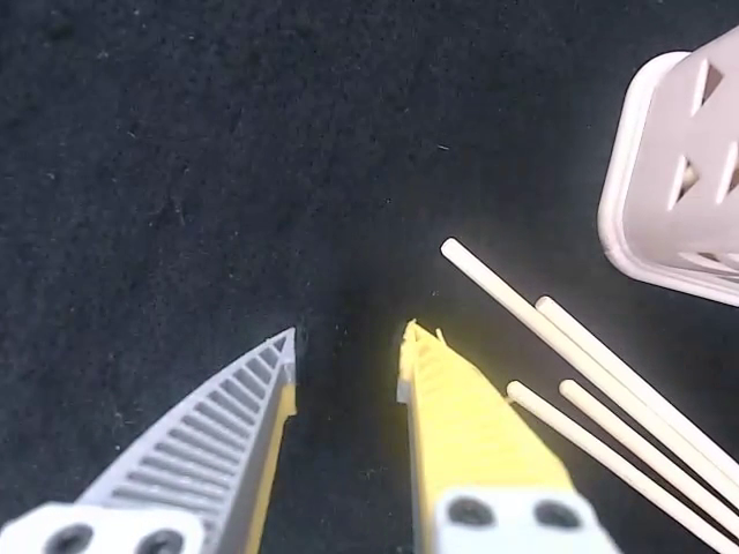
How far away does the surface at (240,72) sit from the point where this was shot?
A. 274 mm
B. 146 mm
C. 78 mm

B. 146 mm

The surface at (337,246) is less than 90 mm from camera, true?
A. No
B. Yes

A. No

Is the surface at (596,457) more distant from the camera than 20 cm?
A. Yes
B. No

B. No

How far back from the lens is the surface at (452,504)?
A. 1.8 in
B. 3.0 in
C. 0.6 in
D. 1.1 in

B. 3.0 in

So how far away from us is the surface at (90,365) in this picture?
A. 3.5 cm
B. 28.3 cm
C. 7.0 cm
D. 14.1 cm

D. 14.1 cm

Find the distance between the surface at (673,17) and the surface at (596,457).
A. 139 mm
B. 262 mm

A. 139 mm

